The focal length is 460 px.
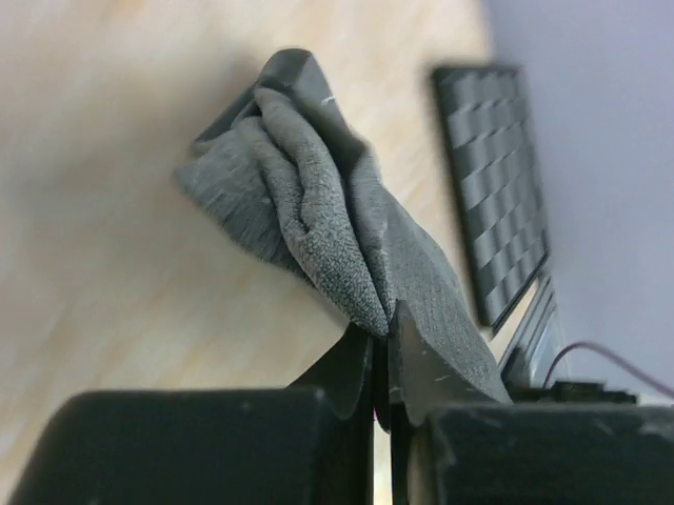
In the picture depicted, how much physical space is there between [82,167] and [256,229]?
114 mm

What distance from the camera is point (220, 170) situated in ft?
0.497

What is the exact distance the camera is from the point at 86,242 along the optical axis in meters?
0.219

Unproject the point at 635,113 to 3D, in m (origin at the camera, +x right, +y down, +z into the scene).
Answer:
(0.440, -0.206, 0.624)

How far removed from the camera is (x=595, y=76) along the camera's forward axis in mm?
637

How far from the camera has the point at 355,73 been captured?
38.8cm

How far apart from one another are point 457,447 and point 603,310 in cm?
87.6

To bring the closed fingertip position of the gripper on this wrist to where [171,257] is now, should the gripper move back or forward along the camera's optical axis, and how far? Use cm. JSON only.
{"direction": "forward", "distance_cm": 10.0}

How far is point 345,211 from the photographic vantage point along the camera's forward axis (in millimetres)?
136

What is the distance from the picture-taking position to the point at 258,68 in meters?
0.305

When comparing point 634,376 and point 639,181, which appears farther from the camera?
point 634,376

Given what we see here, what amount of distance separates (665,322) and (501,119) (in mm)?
459

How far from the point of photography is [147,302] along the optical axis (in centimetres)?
23.7

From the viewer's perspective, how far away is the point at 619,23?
59.3 centimetres

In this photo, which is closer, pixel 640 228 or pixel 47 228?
pixel 47 228

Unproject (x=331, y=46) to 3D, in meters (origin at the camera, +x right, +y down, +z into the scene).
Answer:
(-0.004, -0.165, 0.365)

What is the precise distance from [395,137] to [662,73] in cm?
45.1

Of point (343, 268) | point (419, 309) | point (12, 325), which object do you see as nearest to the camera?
point (343, 268)

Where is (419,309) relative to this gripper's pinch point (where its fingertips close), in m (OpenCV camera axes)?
(0.015, 0.002, 0.018)

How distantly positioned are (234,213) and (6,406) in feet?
0.418

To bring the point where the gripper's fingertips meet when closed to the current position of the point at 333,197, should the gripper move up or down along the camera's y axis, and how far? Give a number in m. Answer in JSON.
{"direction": "up", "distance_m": 0.036}

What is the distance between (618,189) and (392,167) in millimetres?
471

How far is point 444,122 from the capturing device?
48.3 centimetres

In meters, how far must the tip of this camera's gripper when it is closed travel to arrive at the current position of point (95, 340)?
0.145

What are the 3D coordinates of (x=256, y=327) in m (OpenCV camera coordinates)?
(-0.048, 0.046, 0.282)

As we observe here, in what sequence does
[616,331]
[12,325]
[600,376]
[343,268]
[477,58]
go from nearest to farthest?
[343,268]
[12,325]
[477,58]
[616,331]
[600,376]

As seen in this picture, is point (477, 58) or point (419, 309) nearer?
point (419, 309)
